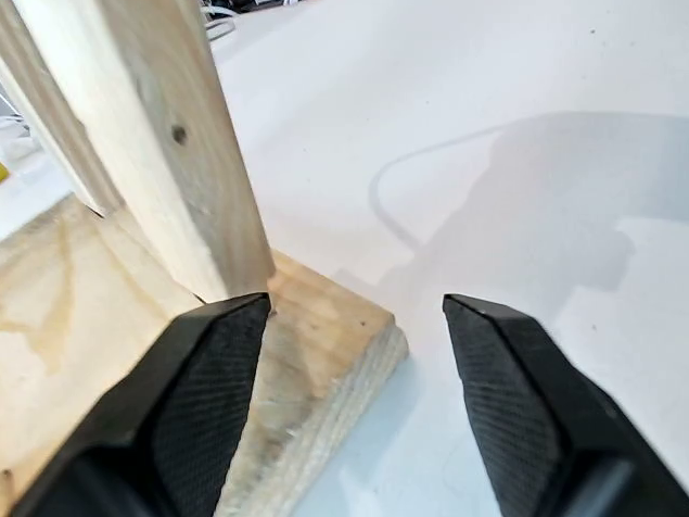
camera-nearest of the point at [50, 357] and the point at [201, 379]: The point at [201, 379].
camera-nearest of the point at [141, 305] and the point at [130, 135]: The point at [130, 135].
camera-nearest of the point at [481, 330] and the point at [161, 184]: The point at [481, 330].
Distance (the point at [201, 379], the point at [141, 305]): 0.10m.
the point at [132, 27] observed depth: 0.07m.
